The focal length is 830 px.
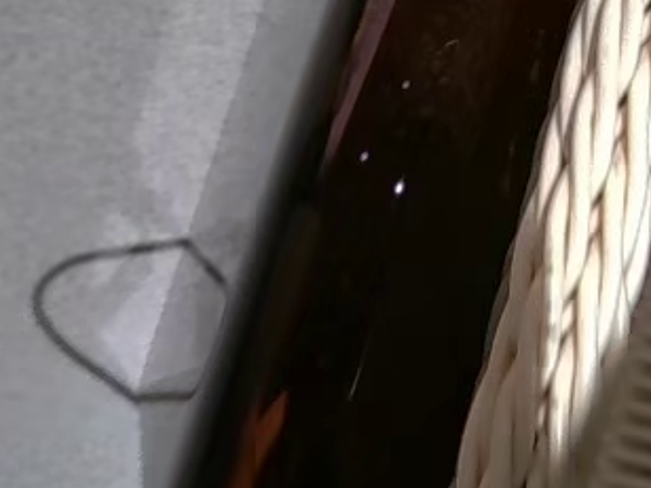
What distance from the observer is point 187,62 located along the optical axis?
0.515 m

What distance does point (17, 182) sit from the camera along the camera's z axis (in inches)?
19.82

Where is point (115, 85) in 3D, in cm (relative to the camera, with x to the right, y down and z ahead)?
(-13.1, -9.9, 51.1)

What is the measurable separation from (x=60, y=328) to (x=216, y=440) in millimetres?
345

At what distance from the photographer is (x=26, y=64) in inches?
20.04

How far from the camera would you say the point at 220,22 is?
51.7 cm

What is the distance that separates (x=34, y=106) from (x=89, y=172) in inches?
2.14

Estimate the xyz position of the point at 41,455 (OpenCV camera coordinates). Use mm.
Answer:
(-177, 132, 498)

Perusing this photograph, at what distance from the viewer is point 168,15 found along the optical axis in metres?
0.516

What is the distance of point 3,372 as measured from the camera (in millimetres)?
499

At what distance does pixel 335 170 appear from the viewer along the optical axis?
18.4cm

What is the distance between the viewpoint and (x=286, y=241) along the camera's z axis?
18.6 centimetres

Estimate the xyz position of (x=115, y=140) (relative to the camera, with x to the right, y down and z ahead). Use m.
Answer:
(-0.131, -0.064, 0.509)

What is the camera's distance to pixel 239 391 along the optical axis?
0.184 m

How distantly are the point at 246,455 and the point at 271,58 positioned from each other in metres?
0.375

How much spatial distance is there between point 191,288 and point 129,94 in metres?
0.127
